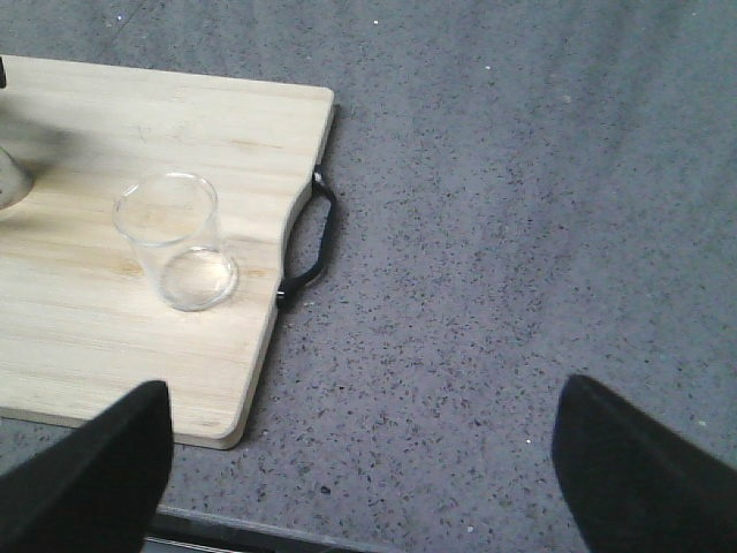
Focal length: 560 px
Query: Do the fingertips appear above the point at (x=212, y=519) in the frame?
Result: Yes.
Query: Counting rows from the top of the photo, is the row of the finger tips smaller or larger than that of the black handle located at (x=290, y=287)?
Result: The row number is larger for the finger tips.
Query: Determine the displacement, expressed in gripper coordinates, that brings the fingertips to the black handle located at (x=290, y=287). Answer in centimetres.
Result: You'd move 4.5 centimetres to the left, 5.3 centimetres down and 19.7 centimetres forward.
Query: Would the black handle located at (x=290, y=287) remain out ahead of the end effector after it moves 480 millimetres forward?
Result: no
